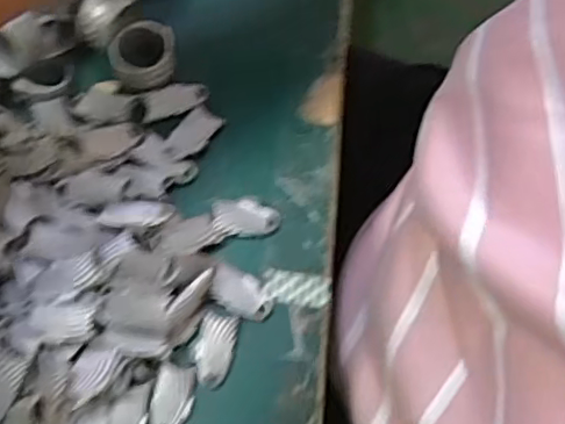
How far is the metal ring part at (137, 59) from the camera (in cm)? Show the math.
Edges: (142, 20), (142, 90)
Real span ≈ 3.3 cm
Apparent span = 90 − 20 = 70 px
Focal length ≈ 680 px
Depth = focal length × real span / apparent span = 680 × 3.3 / 70 = 32.1 cm
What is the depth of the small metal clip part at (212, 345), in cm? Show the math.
Edges: (223, 313), (203, 386)
Real span ≈ 3.1 cm
Apparent span = √((223 − 203)² + (386 − 313)²) = 76 px
Depth = focal length × real span / apparent span = 680 × 3.1 / 76 = 27.7 cm
